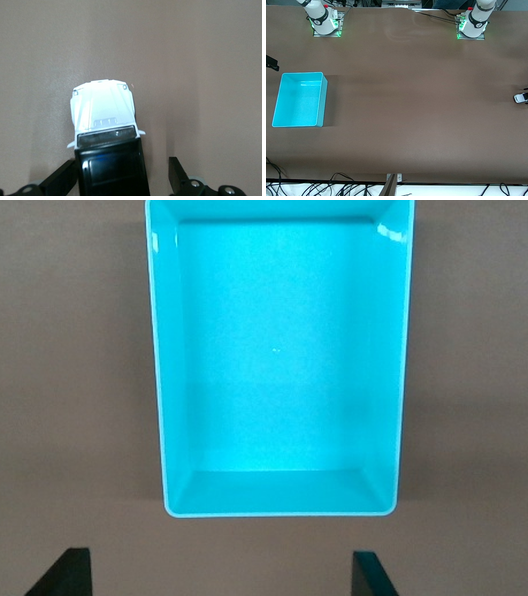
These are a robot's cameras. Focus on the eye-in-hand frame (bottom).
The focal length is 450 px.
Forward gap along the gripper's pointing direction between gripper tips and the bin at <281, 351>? 32.6 centimeters
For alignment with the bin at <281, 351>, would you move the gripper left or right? Right
